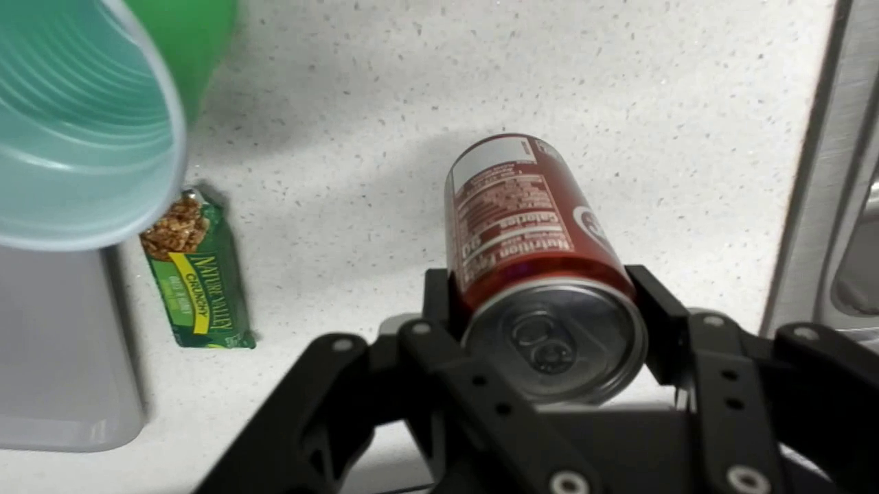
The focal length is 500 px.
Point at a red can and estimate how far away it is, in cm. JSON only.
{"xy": [541, 282], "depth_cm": 13.4}
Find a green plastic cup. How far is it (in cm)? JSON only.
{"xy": [108, 62], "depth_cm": 20.1}
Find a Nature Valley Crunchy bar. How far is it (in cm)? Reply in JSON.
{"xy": [187, 241], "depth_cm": 26.5}
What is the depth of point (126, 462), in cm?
44.0
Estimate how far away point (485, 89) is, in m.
0.247
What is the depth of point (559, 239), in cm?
14.3
